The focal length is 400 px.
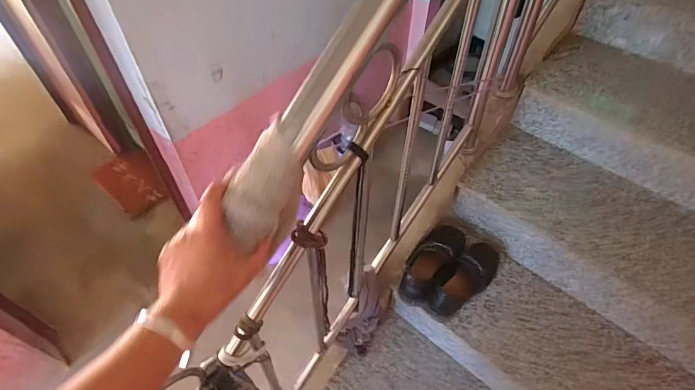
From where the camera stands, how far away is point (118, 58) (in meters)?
1.428

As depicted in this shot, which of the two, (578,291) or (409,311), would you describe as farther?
(409,311)

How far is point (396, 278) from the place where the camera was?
1010 mm

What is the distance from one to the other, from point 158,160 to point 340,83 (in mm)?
1765

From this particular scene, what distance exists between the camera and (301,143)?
0.444 metres

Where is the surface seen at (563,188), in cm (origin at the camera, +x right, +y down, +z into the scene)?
(50.6, -1.5, 93.3)

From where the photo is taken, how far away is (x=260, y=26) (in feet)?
5.460

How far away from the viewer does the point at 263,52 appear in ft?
5.626

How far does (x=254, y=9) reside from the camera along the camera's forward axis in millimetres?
1621

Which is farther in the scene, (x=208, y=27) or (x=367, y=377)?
(x=208, y=27)

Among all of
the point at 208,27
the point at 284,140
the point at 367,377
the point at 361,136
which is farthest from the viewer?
the point at 208,27

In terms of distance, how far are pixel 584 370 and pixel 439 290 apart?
349 mm

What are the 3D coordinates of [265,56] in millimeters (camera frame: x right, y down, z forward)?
(-353, -599, 1729)

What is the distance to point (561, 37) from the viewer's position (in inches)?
39.64

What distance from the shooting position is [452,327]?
3.048 ft

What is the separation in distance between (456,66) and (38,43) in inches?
98.24

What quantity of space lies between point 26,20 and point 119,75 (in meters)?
1.083

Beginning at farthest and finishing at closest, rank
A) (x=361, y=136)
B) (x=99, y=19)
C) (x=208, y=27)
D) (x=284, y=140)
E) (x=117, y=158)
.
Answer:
(x=117, y=158)
(x=208, y=27)
(x=99, y=19)
(x=361, y=136)
(x=284, y=140)

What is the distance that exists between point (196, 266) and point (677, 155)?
3.151 ft

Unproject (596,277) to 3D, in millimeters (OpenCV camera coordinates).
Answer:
(543, 180, 869)

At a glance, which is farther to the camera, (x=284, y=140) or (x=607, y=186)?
(x=607, y=186)

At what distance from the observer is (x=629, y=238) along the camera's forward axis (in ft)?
2.804

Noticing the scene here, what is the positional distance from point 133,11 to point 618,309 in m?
1.618
